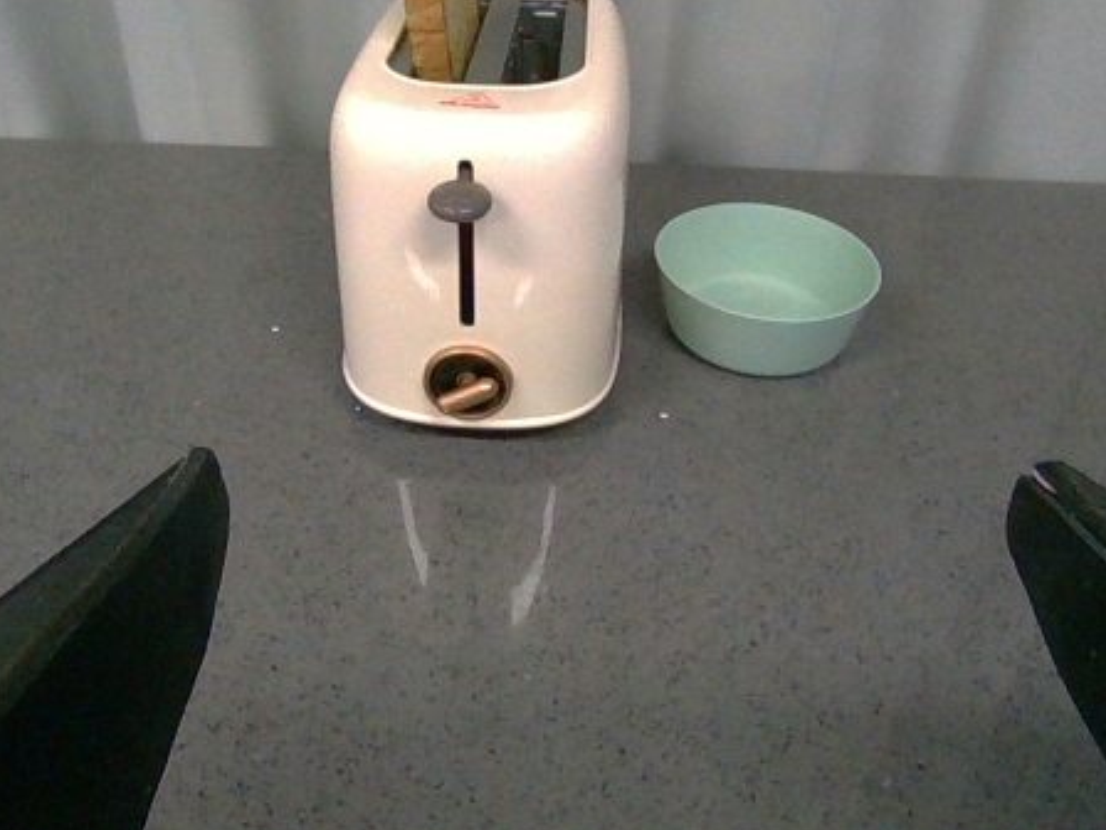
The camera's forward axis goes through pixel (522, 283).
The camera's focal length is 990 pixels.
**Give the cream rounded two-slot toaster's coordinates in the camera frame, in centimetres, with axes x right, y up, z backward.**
[-1.7, 3.6, -37.5]

